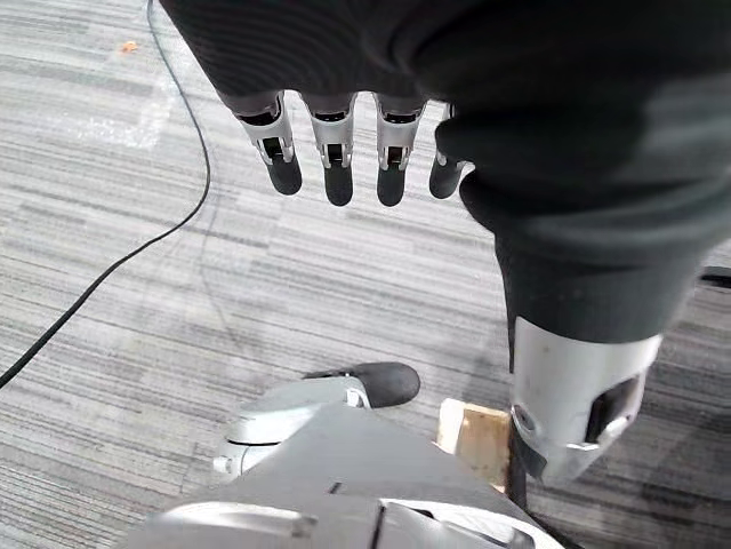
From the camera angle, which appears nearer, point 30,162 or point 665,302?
point 665,302

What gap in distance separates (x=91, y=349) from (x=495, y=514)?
64.9 cm

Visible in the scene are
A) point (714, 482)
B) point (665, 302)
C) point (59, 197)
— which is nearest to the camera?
point (665, 302)

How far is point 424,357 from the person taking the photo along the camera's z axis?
52.9 cm

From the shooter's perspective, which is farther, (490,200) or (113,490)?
(113,490)

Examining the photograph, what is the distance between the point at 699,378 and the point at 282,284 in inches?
26.33

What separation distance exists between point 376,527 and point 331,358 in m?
0.413

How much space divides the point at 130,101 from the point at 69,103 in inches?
5.10

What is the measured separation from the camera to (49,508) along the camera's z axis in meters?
0.489

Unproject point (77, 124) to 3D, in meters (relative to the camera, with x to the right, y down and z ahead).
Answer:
(-0.590, -0.319, 0.681)

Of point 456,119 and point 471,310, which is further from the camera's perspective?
point 471,310

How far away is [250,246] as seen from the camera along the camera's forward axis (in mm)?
595

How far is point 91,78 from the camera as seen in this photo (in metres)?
0.715

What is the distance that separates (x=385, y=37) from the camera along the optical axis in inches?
2.41

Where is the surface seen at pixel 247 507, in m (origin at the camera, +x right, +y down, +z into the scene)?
(-0.050, 0.086, 0.135)

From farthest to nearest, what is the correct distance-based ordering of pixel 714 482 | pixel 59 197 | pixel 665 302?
pixel 59 197 → pixel 714 482 → pixel 665 302

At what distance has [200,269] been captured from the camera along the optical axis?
58.6 centimetres

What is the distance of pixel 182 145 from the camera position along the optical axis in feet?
2.167

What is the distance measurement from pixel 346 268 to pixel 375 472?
1.384 feet

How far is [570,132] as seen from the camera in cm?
4.9

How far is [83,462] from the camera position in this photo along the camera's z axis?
0.506 m

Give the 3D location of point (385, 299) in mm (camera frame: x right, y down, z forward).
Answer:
(17, 22, 559)

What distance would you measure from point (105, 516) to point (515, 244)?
67.4cm
